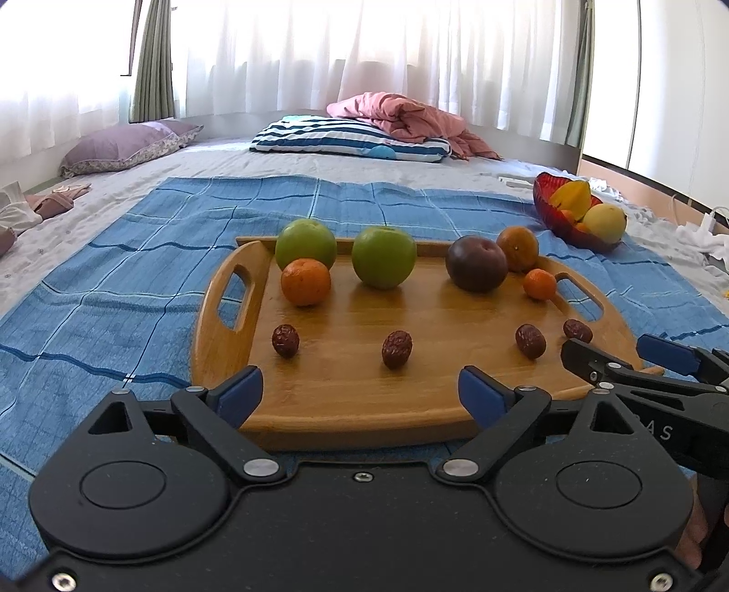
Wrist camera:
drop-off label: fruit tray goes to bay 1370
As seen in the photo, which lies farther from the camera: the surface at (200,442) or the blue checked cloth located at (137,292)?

The blue checked cloth located at (137,292).

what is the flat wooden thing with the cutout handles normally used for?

Carrying and serving food

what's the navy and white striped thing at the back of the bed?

It looks like a pillow.

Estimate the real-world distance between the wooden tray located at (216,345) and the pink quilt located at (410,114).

Roughly 43.4 inches.

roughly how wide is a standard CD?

A standard CD is 12 cm in diameter.

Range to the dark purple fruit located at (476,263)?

Roughly 12.4 inches.

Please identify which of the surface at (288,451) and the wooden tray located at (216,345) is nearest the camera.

The surface at (288,451).

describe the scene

A wooden tray holding assorted fruit sits on a blue cover on a bed, with a black gripper in the foreground and curtained windows behind.

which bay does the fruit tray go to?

It goes to bay 1370.

